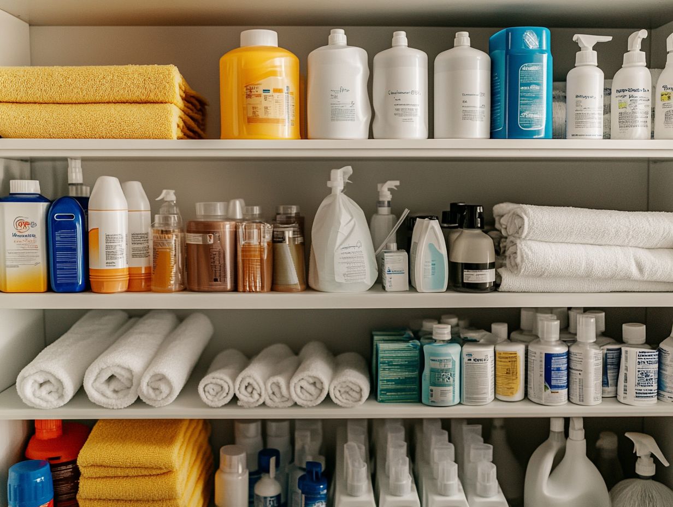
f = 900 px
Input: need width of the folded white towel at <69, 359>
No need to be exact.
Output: 0.1m
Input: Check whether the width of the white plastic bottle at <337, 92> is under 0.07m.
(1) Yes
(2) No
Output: 2
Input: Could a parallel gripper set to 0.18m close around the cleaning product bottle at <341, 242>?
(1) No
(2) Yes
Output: 2
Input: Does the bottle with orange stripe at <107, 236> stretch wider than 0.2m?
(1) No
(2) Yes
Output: 1
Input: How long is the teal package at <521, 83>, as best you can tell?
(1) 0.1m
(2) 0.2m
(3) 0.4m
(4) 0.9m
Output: 2
